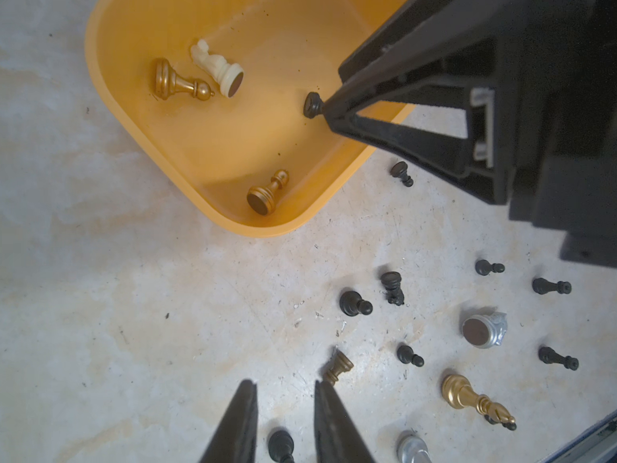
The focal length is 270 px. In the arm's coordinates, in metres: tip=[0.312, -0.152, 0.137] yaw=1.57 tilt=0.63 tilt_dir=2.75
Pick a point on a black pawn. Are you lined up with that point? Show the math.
Black pawn: at (354, 306)
Where the gripper would land if lowered straight down: (234, 317)
Error right in the image ~ 0.100 m
Error up in the image ~ 0.007 m
Image right, in the arm's axes = (cos(yaw), sin(yaw)) = (cos(1.57), sin(1.57)) = (0.001, 1.000)
Image up, in the arm's axes = (-sin(yaw), cos(yaw)) = (-1.000, 0.001)
Move = error right * image right + error up * image up = 0.100 * (0.001, 1.000) + 0.007 * (-1.000, 0.001) = (-0.007, 0.100) m
Goal = tip + move = (0.312, -0.152) + (-0.007, 0.100) = (0.305, -0.052) m
Distance to move = sqrt((-0.007)**2 + 0.100**2) = 0.100 m
Lined up (within 0.02 m)? 0.100 >= 0.02, so no
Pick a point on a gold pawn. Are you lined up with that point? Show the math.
Gold pawn: at (169, 82)
Where the gripper would land if lowered straight down: (234, 317)
Error right in the image ~ -0.052 m
Error up in the image ~ 0.165 m
Image right, in the arm's axes = (cos(yaw), sin(yaw)) = (cos(1.57), sin(1.57)) = (0.001, 1.000)
Image up, in the arm's axes = (-sin(yaw), cos(yaw)) = (-1.000, 0.001)
Move = error right * image right + error up * image up = -0.052 * (0.001, 1.000) + 0.165 * (-1.000, 0.001) = (-0.165, -0.052) m
Goal = tip + move = (0.312, -0.152) + (-0.165, -0.052) = (0.147, -0.204) m
Distance to move = sqrt((-0.165)**2 + (-0.052)**2) = 0.173 m
Lined up (within 0.02 m)? 0.173 >= 0.02, so no
